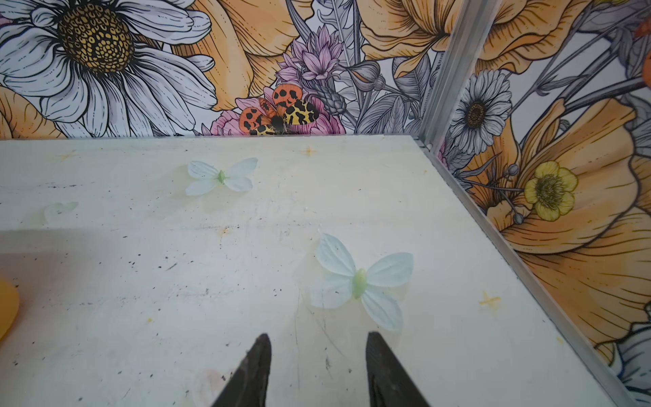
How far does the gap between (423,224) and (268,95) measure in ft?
1.11

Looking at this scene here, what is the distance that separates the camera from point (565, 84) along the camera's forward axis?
25.6cm

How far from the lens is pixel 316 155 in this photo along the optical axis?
0.37 m

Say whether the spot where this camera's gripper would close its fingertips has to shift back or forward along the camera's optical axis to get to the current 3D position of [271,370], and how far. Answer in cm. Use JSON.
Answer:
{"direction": "forward", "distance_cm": 7.9}

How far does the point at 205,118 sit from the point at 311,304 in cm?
39.1

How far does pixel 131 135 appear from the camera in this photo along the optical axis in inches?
17.23

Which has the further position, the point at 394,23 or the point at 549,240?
the point at 394,23

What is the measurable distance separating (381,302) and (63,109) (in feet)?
1.93

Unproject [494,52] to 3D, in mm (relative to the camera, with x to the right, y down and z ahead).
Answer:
(261, -225, 341)

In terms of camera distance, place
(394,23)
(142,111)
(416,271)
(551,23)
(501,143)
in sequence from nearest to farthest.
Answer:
(416,271)
(551,23)
(501,143)
(394,23)
(142,111)

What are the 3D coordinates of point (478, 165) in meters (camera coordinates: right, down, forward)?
(0.264, -0.073, 0.378)

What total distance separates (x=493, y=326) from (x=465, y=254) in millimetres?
73

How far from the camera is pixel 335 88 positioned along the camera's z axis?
42.2 centimetres

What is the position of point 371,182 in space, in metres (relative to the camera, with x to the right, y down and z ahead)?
(0.075, -0.040, 0.330)

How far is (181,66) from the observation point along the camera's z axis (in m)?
0.38

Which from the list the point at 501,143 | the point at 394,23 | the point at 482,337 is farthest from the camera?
the point at 394,23

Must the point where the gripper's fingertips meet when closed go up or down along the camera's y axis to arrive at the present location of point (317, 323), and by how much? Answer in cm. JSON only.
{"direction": "down", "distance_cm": 3.9}

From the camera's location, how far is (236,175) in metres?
0.33

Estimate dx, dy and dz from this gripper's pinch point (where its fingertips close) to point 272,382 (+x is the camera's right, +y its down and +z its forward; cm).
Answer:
(-3.4, 6.6, 7.4)

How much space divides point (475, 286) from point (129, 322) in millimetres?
318

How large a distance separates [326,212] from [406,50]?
31.7cm

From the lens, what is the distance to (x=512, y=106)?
31.9cm

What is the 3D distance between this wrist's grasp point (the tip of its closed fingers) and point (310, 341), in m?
0.11

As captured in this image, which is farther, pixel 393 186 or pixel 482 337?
pixel 393 186

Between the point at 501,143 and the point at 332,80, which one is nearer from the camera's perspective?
the point at 501,143

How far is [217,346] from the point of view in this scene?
183 millimetres

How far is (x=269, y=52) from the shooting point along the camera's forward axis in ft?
1.23
